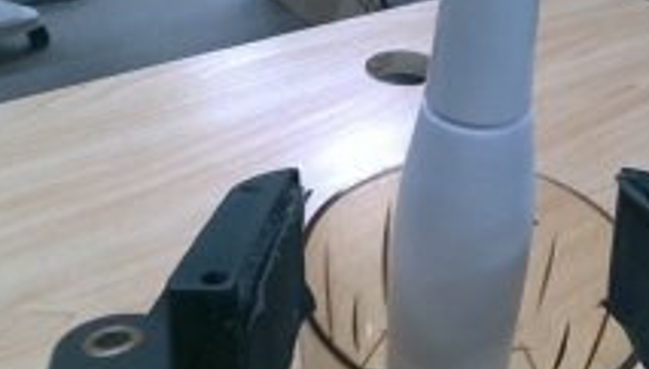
**Tell me which of point x=86, y=22 and the white toothbrush handle @ x=461, y=227 is more distant from the lens.**
Of the pair point x=86, y=22 and the white toothbrush handle @ x=461, y=227, the one farther out is point x=86, y=22.

**From the camera's point of view, which is nearer: point x=367, y=154 or point x=397, y=340?**
In the comparison between point x=367, y=154 and point x=397, y=340, the closer to the camera is point x=397, y=340.

**How far is point x=403, y=74 located from the white toothbrush handle @ x=461, y=227? I need it in mm.**
As the crow flies, point x=403, y=74 to the white toothbrush handle @ x=461, y=227 is 330 mm.

**Looking from the camera, how much further away is point x=108, y=303 than point x=211, y=245? I need it in mm.**
Along the optical axis, point x=108, y=303 is offset behind point x=211, y=245 by 191 mm.

**Please tell me whether point x=205, y=160 or point x=403, y=74 is farther from the camera.**
Comparing how far point x=205, y=160 and point x=403, y=74 are from the camera, the farther is point x=403, y=74.

